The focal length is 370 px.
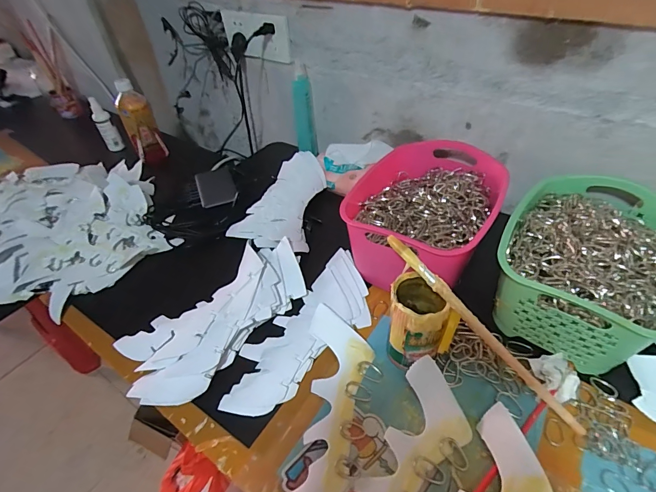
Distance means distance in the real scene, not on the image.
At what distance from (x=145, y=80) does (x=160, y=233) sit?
57.6 centimetres

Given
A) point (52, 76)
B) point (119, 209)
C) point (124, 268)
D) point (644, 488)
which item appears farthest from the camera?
point (52, 76)

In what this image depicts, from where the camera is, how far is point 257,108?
0.901 meters

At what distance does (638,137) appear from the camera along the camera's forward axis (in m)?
0.505

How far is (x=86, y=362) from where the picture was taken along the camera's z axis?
1295 millimetres

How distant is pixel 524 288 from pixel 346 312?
0.757 feet

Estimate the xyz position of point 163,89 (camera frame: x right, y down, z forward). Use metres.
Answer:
(-0.483, -0.459, 1.079)

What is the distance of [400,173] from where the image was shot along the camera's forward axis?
24.69 inches

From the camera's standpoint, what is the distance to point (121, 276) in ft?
1.998

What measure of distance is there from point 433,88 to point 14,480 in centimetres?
152.6

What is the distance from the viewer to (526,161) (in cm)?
61.0

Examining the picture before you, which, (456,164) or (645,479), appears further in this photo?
(456,164)

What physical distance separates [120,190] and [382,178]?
1.586 ft

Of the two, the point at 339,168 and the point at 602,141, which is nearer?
the point at 602,141

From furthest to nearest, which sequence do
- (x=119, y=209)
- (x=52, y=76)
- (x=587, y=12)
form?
(x=52, y=76) → (x=119, y=209) → (x=587, y=12)

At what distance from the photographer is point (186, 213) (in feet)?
2.296

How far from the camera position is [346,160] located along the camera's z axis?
75.9 cm

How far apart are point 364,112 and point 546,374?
0.546m

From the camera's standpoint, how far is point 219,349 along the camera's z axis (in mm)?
471

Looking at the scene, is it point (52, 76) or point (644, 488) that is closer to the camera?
point (644, 488)

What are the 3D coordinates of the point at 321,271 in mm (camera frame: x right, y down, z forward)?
(-11, 42, 599)

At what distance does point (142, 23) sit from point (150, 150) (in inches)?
15.10

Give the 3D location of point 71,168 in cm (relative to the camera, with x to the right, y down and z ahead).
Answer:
(-51.6, -15.5, 74.0)
